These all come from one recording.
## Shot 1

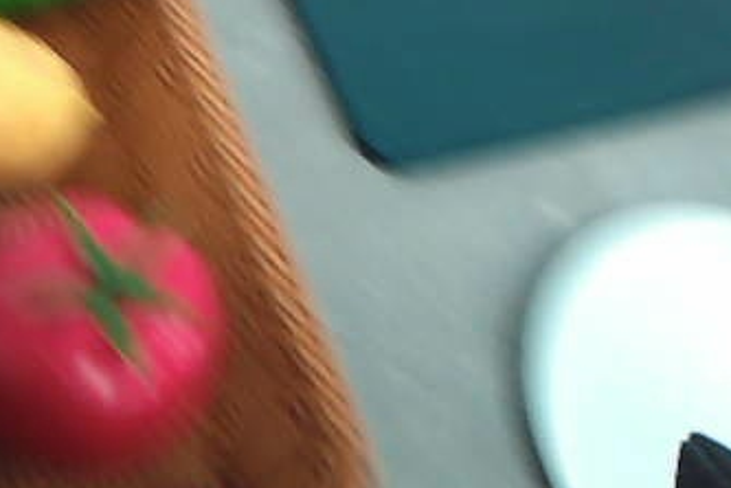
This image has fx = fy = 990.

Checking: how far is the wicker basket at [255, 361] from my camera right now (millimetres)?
322 mm

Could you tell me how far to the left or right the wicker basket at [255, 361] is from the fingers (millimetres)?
left by 20 mm

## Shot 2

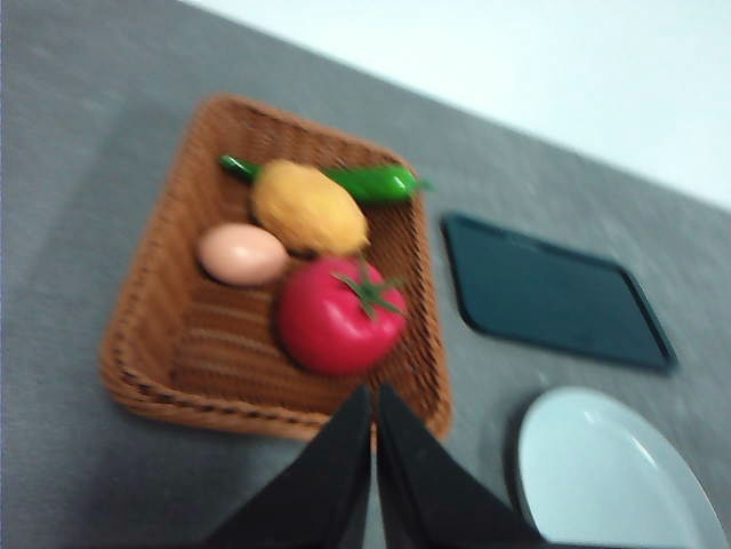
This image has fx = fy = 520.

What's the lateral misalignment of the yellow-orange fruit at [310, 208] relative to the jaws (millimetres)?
left by 48 mm

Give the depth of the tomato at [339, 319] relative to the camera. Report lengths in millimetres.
305 mm

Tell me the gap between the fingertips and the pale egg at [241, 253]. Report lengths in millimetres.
243 mm

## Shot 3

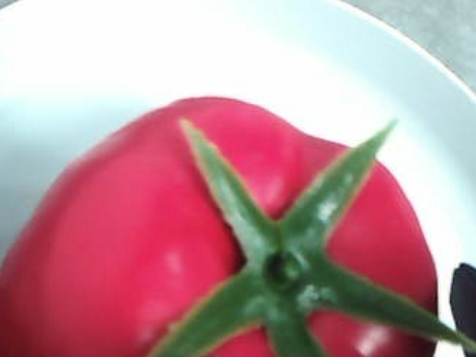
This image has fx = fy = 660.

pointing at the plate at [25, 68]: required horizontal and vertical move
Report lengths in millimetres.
left by 49 mm; up by 26 mm

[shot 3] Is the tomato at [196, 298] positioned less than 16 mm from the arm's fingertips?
no

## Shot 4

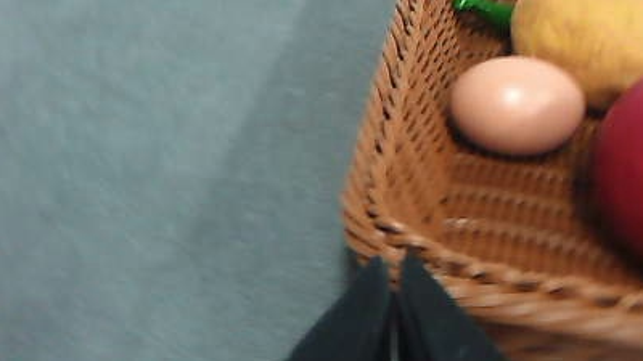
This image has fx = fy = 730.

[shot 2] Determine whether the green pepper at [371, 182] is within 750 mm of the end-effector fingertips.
yes

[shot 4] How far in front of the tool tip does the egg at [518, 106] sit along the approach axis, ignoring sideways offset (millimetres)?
179 mm

